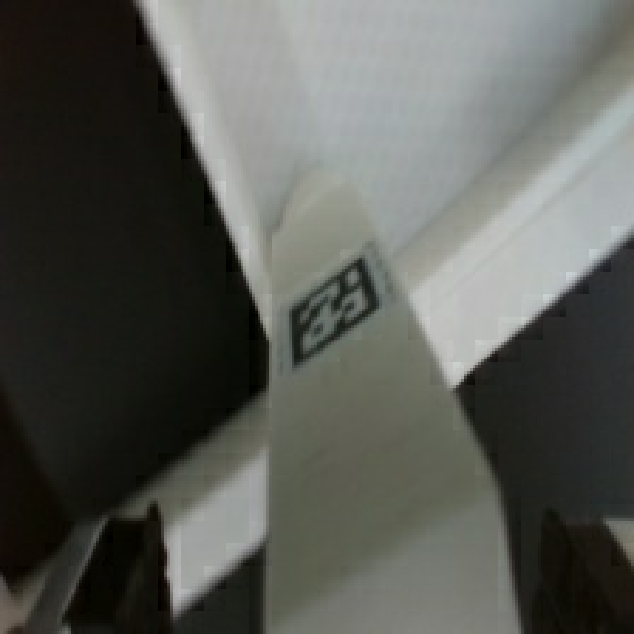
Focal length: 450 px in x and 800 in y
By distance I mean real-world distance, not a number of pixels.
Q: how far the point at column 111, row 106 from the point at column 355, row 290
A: 0.110 m
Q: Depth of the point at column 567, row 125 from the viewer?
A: 0.167 m
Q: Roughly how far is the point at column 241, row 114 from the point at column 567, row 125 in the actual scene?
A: 0.121 m
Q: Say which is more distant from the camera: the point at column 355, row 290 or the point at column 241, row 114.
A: the point at column 241, row 114
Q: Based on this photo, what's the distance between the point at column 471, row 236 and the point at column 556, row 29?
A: 0.060 m
